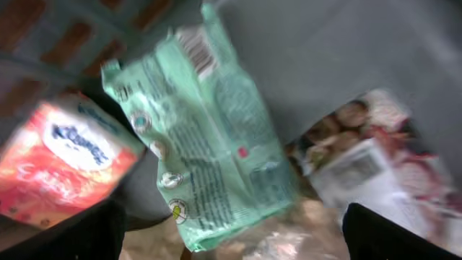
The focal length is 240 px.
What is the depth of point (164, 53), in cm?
13.2
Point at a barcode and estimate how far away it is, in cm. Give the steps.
Position in the image: (191, 38)
Opposite edges: (188, 56), (208, 45)
Size in the image = √((208 − 188)² + (56 − 45)²) = 23 px
Physical size ≈ 1.3 cm
Depth = focal length × physical size / size in the image = 240 × 1.3 / 23 = 13.6 cm
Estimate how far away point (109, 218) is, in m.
0.089
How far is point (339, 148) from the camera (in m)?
0.137
